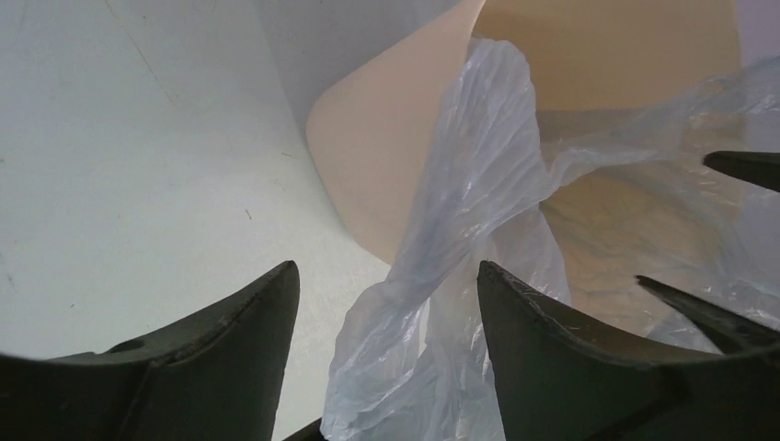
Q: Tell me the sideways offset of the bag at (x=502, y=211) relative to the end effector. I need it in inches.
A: right: 1.7
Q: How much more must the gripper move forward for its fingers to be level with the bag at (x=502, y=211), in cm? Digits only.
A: 1.6
